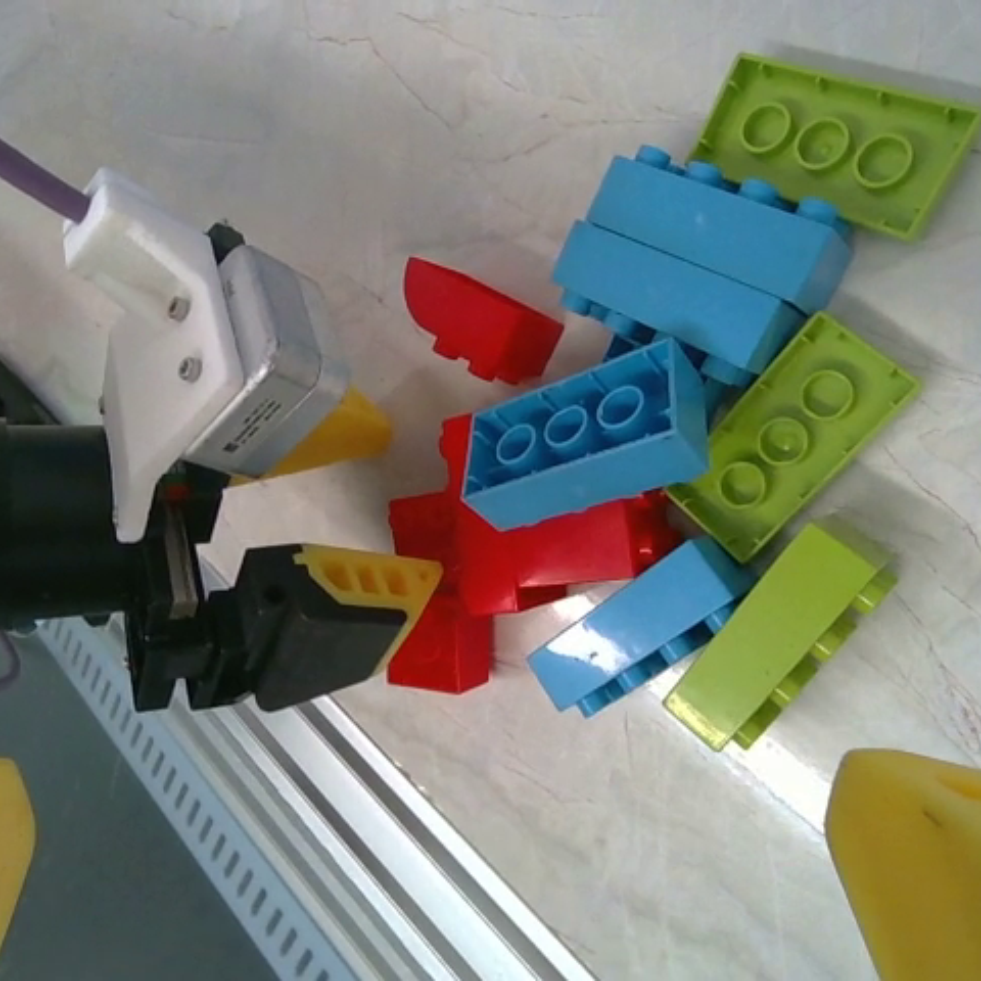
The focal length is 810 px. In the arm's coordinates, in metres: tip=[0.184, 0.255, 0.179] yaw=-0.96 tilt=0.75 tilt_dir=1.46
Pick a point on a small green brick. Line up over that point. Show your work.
Small green brick: at (828, 577)
Where the gripper would land: (736, 630)
Offset right in the picture ≈ 0.023 m
Offset up in the picture ≈ 0.015 m
Picture right, in the arm's axes = (cos(yaw), sin(yaw)) = (cos(-0.96), sin(-0.96)) = (0.574, -0.819)
Picture up, in the arm's axes = (-sin(yaw), cos(yaw)) = (0.819, 0.574)
Move = offset right × picture right + offset up × picture up = 0.023 × (0.574, -0.819) + 0.015 × (0.819, 0.574) = (0.025, -0.010) m
New position = tip + move = (0.184, 0.255) + (0.025, -0.010) = (0.209, 0.245) m
Distance to move = √(0.025² + (-0.010)²) = 0.027 m
Lined up before the move (within 0.02 m)? 0.027 ≥ 0.02, so no
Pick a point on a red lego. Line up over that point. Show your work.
Red lego: at (479, 325)
Where the gripper would land: (736, 630)
Offset right in the picture ≈ -0.075 m
Offset up in the picture ≈ 0.088 m
Picture right, in the arm's axes = (cos(yaw), sin(yaw)) = (cos(-0.96), sin(-0.96)) = (0.574, -0.819)
Picture up, in the arm's axes = (-sin(yaw), cos(yaw)) = (0.819, 0.574)
Move = offset right × picture right + offset up × picture up = -0.075 × (0.574, -0.819) + 0.088 × (0.819, 0.574) = (0.029, 0.112) m
New position = tip + move = (0.184, 0.255) + (0.029, 0.112) = (0.213, 0.367) m
Distance to move = √(0.029² + 0.112²) = 0.116 m
Lined up before the move (within 0.02 m)? 0.116 ≥ 0.02, so no
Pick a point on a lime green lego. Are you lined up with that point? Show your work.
Lime green lego: at (865, 148)
Where the gripper would land: (736, 630)
Offset right in the picture ≈ 0.030 m
Offset up in the picture ≈ 0.122 m
Picture right, in the arm's axes = (cos(yaw), sin(yaw)) = (cos(-0.96), sin(-0.96)) = (0.574, -0.819)
Picture up, in the arm's axes = (-sin(yaw), cos(yaw)) = (0.819, 0.574)
Move = offset right × picture right + offset up × picture up = 0.030 × (0.574, -0.819) + 0.122 × (0.819, 0.574) = (0.117, 0.045) m
New position = tip + move = (0.184, 0.255) + (0.117, 0.045) = (0.301, 0.300) m
Distance to move = √(0.117² + 0.045²) = 0.125 m
Lined up (within 0.02 m)? 0.125 ≥ 0.02, so no
